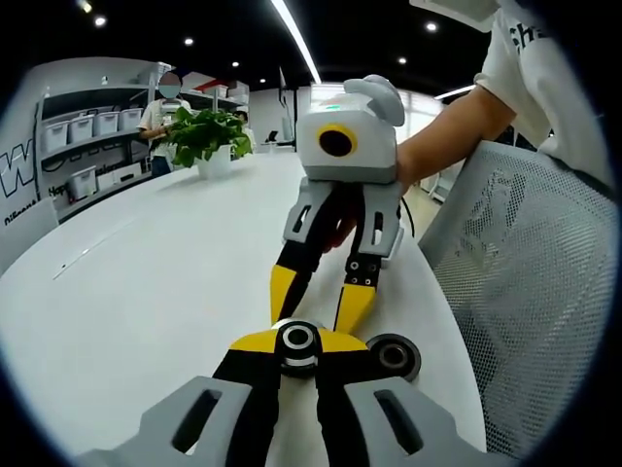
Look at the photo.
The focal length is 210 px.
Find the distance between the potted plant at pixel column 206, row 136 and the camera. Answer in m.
around 0.617 m
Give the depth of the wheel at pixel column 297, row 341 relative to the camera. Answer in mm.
around 118 mm
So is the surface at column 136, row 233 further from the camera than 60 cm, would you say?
no
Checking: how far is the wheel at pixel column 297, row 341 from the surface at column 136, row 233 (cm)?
around 37.8 cm
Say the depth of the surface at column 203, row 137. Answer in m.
around 0.614 m
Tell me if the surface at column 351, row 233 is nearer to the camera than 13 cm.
no
